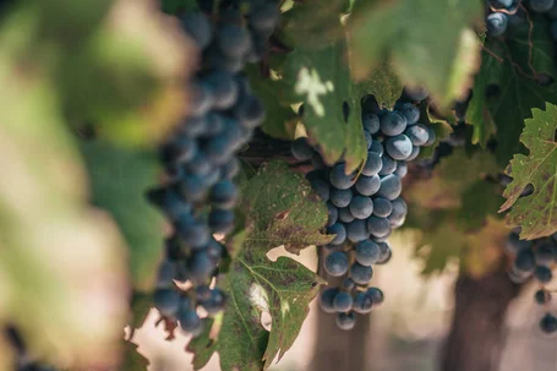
The width of the hanging grape bunch seen at (366, 202) is 0.08 m.
The Euclidean distance from the yellowing leaf seen at (266, 277) to the hanging grape bunch seen at (366, 202) measures 0.08 m.
Physically, the hanging grape bunch seen at (366, 202) is about 0.15 m in length.
